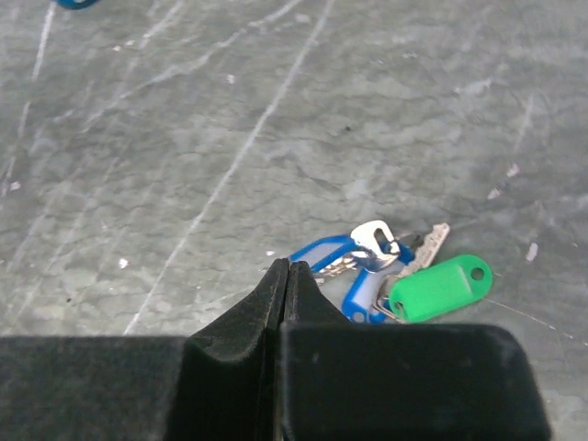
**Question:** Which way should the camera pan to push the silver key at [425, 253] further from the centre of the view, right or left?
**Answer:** left

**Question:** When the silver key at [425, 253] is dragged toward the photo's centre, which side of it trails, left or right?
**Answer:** right

